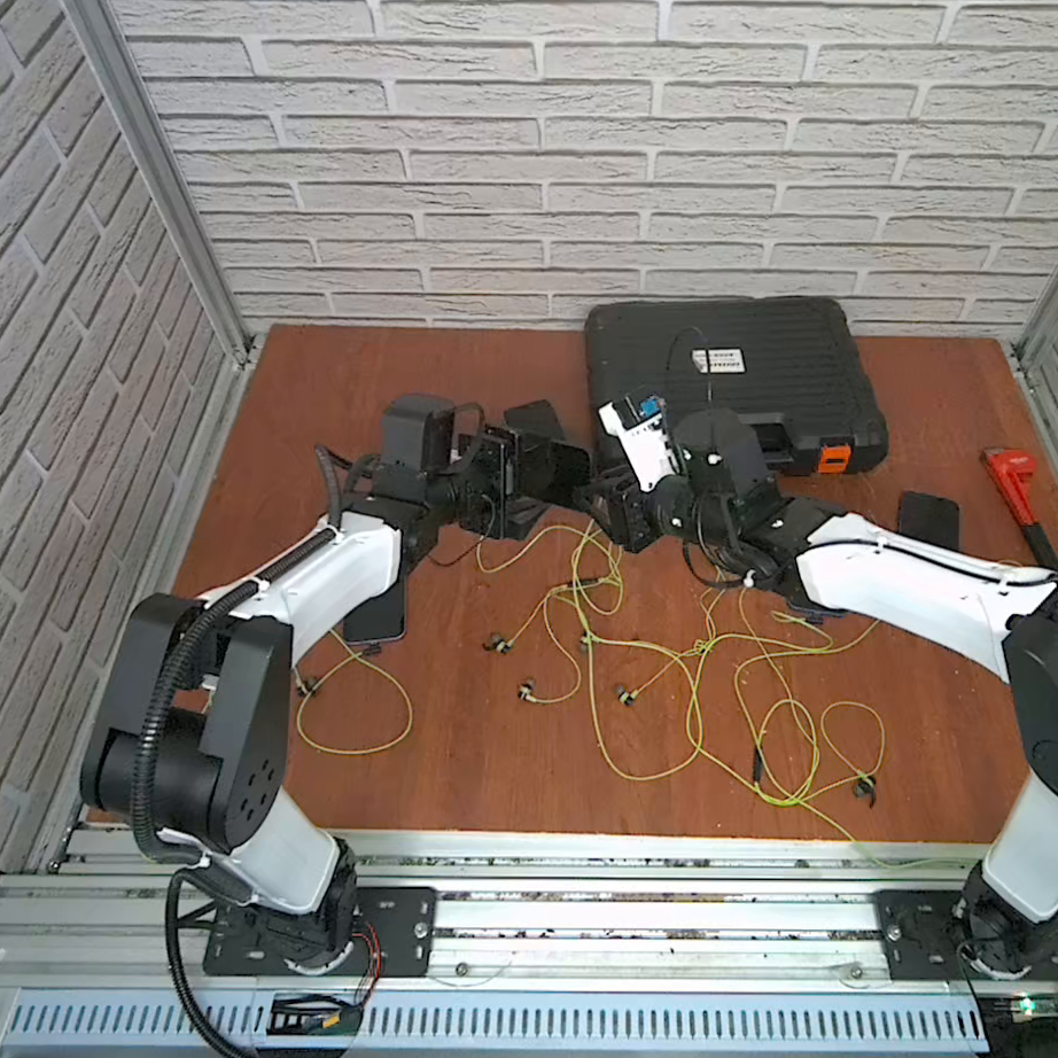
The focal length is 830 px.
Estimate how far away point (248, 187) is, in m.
1.073
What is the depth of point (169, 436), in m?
1.095
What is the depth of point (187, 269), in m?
1.120
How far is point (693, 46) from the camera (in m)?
0.931
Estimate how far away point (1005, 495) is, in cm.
106.2
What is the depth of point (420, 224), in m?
1.119
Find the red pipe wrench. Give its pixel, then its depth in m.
(1012, 467), 1.077 m
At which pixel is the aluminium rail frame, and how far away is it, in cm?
(809, 909), 78.8 cm
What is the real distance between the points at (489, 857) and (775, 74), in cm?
90.1
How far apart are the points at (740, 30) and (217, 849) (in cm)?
88.9
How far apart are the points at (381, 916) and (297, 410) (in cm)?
65.7
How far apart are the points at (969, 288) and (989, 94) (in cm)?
30.0
